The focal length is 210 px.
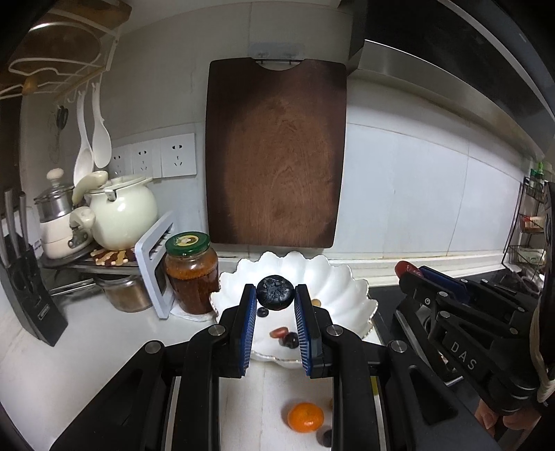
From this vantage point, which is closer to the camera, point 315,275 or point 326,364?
point 326,364

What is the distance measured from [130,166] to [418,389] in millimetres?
573

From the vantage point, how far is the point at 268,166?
39.0 cm

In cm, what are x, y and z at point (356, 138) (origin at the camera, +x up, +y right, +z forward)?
(20.2, 16.8, 38.8)

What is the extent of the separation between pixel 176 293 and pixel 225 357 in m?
0.340

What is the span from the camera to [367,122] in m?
0.372

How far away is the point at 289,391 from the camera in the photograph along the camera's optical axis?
0.248 metres

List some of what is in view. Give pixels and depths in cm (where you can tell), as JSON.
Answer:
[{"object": "dark wrinkled fruit", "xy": [276, 297], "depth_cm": 11.6}, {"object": "white scalloped bowl", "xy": [343, 288], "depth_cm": 41.6}, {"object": "dark cutting board", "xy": [278, 153], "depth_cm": 38.0}, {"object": "small dark fruit", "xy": [325, 436]}, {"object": "orange mandarin", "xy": [306, 416], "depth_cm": 18.4}, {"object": "green lid", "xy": [188, 245], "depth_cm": 34.0}]

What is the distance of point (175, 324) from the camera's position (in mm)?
356

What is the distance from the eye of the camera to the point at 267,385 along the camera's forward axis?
0.841 ft

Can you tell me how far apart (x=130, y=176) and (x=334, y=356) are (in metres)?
0.459

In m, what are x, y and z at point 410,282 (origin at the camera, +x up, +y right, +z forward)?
(-0.037, 0.107, 0.141)

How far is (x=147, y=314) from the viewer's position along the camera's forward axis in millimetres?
366

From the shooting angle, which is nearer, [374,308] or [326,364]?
[326,364]

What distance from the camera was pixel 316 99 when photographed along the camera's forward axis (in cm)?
33.4

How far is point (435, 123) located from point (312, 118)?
0.324m

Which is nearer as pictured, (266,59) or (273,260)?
(266,59)

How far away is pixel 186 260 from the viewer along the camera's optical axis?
334 millimetres
